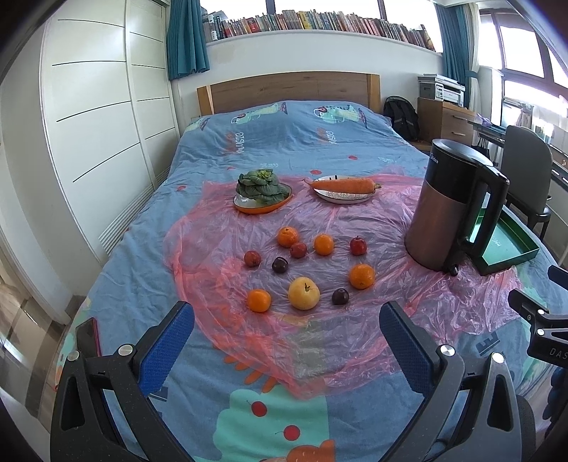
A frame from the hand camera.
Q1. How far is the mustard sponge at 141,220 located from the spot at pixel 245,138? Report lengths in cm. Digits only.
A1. not in view

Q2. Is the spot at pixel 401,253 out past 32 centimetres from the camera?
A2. yes

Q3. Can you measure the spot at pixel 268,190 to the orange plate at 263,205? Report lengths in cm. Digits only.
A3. 4.3

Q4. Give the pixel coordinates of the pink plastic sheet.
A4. 355,220

